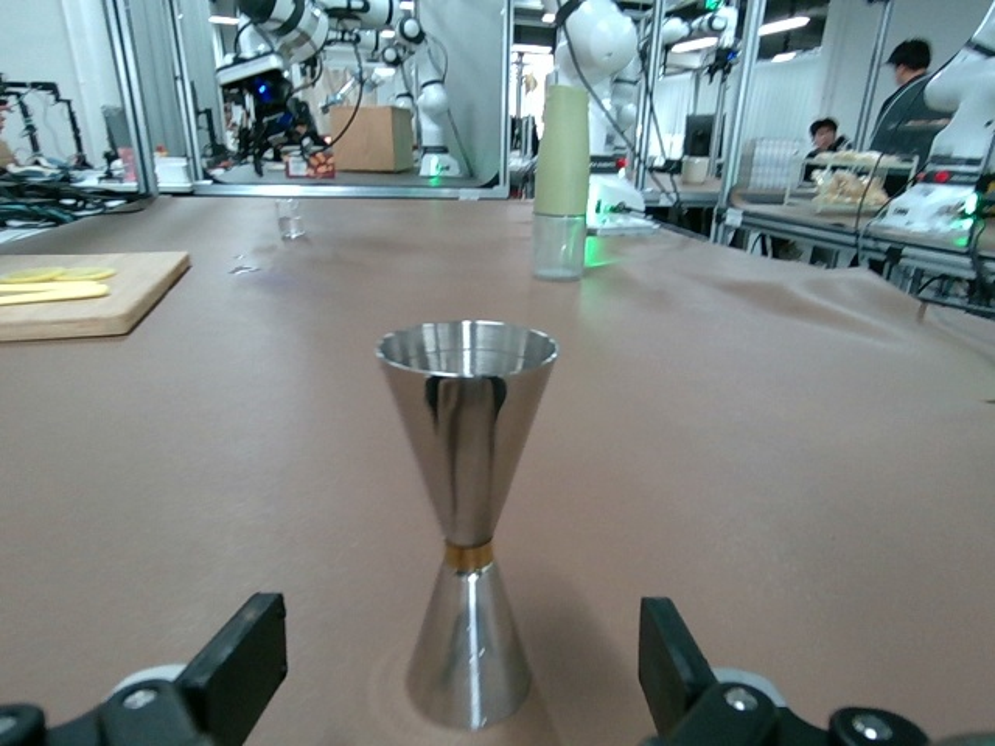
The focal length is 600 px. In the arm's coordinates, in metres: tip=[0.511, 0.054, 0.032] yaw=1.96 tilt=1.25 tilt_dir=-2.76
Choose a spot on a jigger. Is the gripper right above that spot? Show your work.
Jigger: pixel (467, 513)
Where the gripper would land: (464, 607)
Error right in the picture ≈ 0.000 m
Error up in the picture ≈ 0.016 m
Picture right, in the arm's axes = (cos(yaw), sin(yaw)) = (cos(1.96), sin(1.96)) = (-0.379, 0.925)
Picture up, in the arm's axes = (-sin(yaw), cos(yaw)) = (-0.925, -0.379)
Move = error right × picture right + error up × picture up = 0.000 × (-0.379, 0.925) + 0.016 × (-0.925, -0.379) = (-0.015, -0.006) m
New position = tip + move = (0.511, 0.054) + (-0.015, -0.006) = (0.496, 0.048) m
Distance to move = √((-0.015)² + (-0.006)²) = 0.016 m
Lined up (within 0.02 m)? 0.016 < 0.02, so yes
